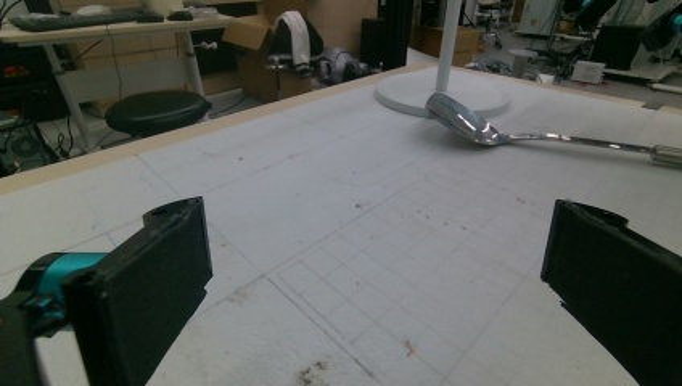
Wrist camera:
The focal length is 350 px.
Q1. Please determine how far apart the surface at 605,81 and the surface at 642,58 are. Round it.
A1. I get 43cm.

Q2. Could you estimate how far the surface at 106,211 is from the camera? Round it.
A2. About 30cm.

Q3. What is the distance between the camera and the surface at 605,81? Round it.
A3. The camera is 300cm from the surface at 605,81.

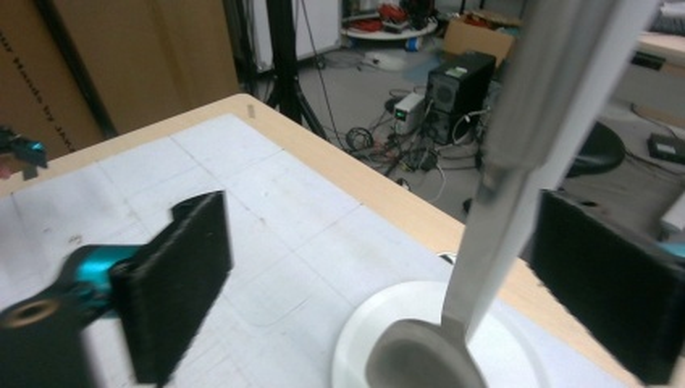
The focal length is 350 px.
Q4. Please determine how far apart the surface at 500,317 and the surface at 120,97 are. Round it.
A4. I get 196cm.

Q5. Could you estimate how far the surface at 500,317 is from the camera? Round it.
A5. About 38cm.

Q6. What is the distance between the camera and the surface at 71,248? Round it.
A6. The camera is 47cm from the surface at 71,248.

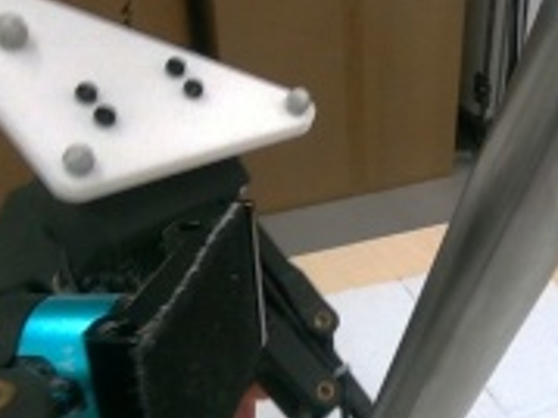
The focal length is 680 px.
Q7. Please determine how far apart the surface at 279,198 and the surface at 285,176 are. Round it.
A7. I get 7cm.

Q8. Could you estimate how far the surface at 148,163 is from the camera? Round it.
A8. About 14cm.

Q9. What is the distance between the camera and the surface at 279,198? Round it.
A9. The camera is 206cm from the surface at 279,198.

